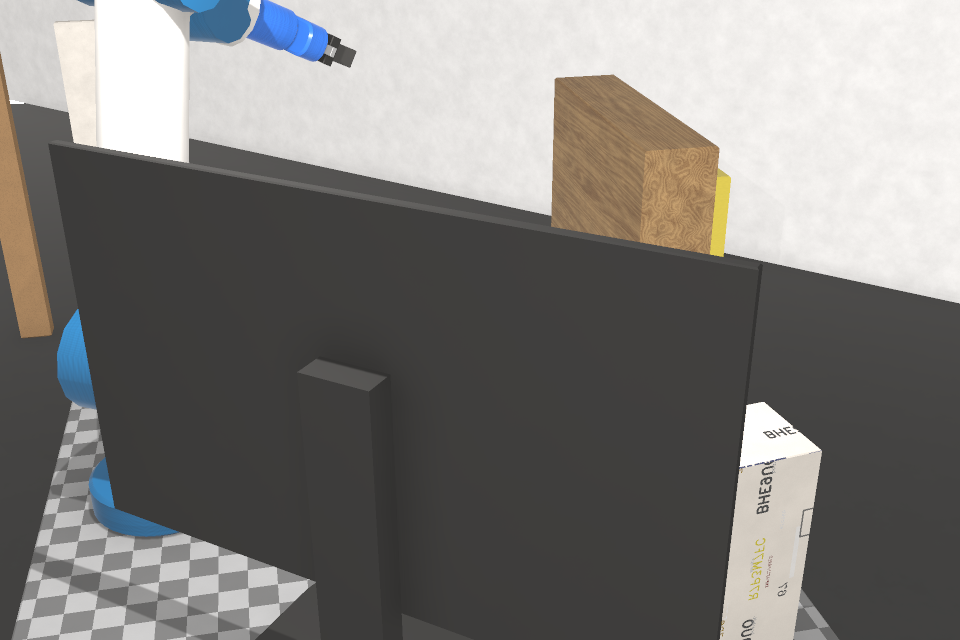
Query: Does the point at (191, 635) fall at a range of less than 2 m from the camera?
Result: Yes
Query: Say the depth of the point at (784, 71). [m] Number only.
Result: 3.044
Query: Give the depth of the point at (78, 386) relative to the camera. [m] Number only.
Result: 0.961
